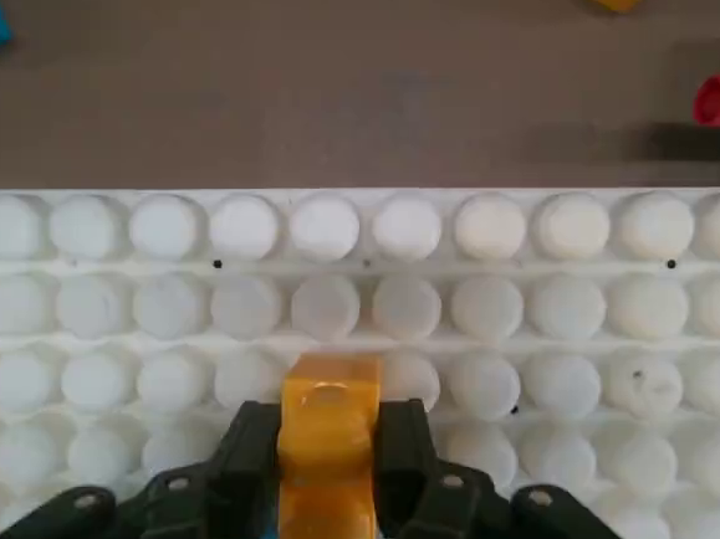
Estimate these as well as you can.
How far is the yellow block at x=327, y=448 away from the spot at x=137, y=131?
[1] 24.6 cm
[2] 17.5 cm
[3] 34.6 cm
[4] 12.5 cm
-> 2
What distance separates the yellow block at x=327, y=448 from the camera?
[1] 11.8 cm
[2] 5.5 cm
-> 1
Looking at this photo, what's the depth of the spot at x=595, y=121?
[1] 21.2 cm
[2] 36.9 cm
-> 1
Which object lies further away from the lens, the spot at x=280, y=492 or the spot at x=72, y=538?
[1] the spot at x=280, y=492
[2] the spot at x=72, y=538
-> 1
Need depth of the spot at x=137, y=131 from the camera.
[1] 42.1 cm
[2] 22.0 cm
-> 2
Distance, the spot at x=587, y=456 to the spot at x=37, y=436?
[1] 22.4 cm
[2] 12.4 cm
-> 1
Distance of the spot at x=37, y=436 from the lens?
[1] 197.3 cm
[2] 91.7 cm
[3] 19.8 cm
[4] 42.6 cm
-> 3
